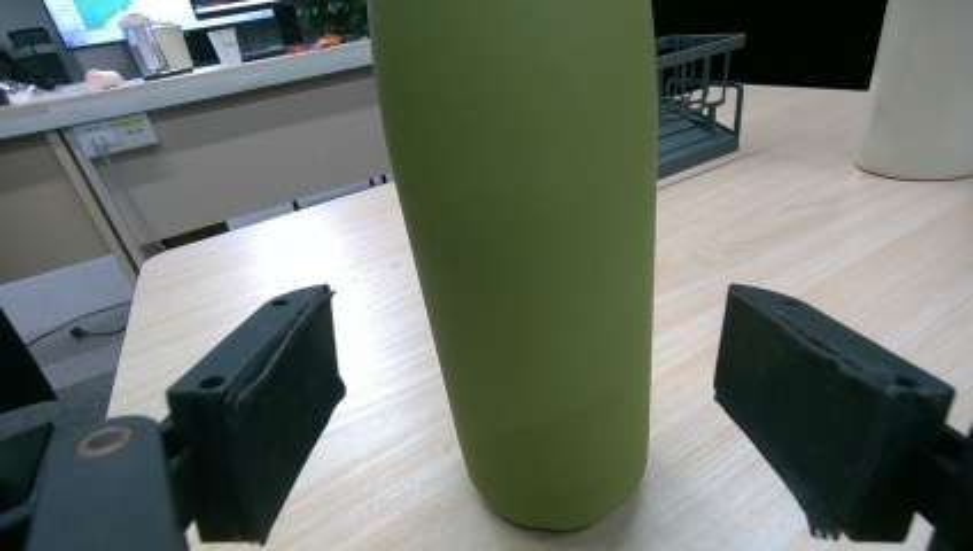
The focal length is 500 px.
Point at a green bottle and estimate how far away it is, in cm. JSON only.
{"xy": [517, 95], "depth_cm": 10.3}
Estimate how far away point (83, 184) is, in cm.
131.4
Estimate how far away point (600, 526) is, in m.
0.176
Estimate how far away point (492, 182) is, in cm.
11.2
